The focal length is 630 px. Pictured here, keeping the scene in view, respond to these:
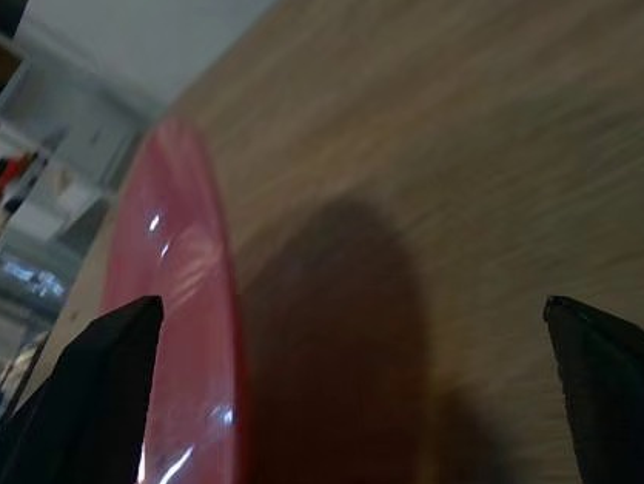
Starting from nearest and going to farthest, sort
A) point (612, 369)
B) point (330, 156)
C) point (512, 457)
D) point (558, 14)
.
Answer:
point (612, 369), point (512, 457), point (558, 14), point (330, 156)

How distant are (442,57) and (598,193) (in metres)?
0.120

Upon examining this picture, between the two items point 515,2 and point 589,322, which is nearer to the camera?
point 589,322

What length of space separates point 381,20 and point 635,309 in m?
0.243

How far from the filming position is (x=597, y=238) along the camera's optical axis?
0.148 meters

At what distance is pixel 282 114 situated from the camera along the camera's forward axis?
38.6 centimetres

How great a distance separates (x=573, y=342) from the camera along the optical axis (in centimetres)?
9.9

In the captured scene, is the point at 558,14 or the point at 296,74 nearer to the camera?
the point at 558,14

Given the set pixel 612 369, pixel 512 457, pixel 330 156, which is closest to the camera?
pixel 612 369

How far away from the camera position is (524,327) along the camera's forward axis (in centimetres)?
15.1

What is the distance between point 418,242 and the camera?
0.203 metres

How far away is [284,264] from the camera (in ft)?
0.914

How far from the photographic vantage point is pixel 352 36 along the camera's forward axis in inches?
14.06

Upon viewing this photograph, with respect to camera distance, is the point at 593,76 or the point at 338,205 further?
the point at 338,205

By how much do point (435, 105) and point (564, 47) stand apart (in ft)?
0.184

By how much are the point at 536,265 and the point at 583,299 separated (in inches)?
0.71

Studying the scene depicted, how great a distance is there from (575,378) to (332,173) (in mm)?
197

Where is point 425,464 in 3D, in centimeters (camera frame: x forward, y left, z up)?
(15.4, -2.5, -5.4)

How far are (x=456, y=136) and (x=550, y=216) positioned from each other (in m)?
0.063

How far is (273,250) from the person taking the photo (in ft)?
0.968

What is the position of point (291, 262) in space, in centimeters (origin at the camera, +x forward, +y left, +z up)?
(27.3, 1.4, -0.9)

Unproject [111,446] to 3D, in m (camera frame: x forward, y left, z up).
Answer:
(0.078, 0.027, -0.026)

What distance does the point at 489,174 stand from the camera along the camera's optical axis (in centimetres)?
19.2
